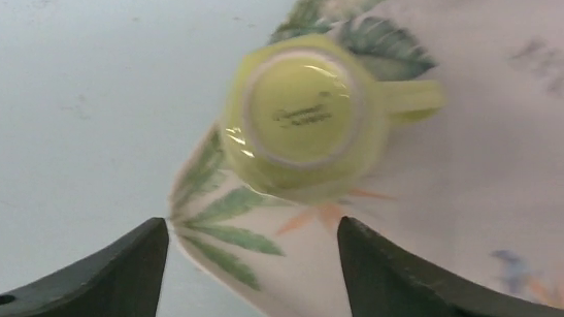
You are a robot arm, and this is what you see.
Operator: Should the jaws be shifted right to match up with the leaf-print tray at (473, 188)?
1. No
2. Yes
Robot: 2.
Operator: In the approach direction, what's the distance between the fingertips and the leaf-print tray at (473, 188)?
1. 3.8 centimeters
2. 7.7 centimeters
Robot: 2.
